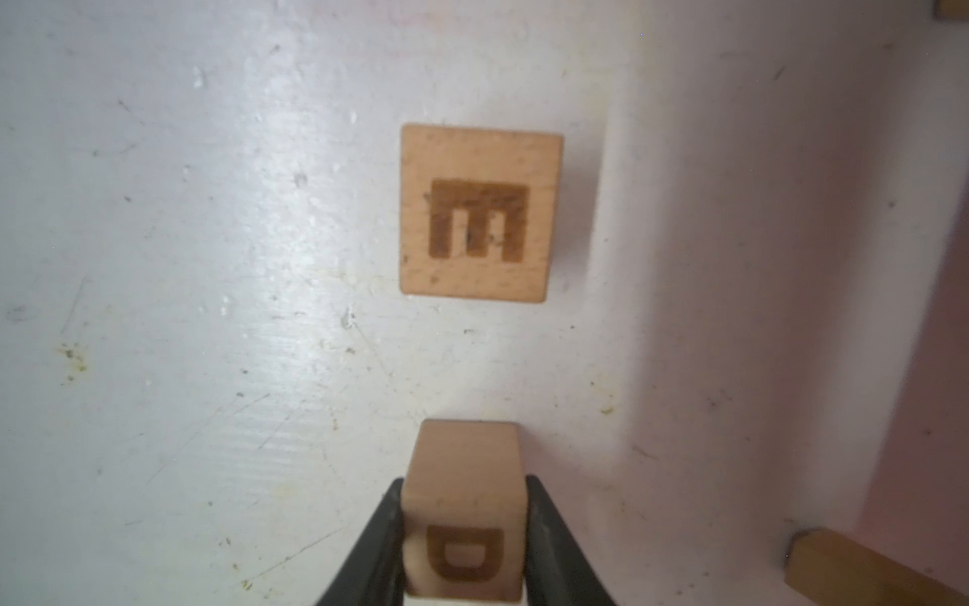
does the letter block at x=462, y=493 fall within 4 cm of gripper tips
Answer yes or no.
Yes.
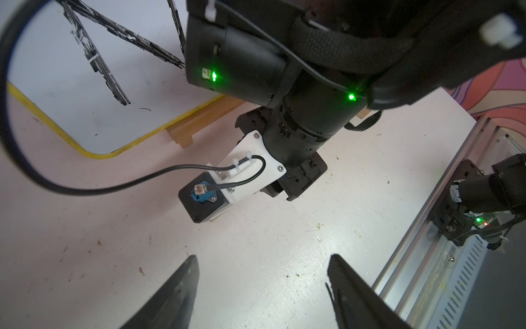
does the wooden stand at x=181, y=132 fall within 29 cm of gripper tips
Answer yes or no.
Yes.
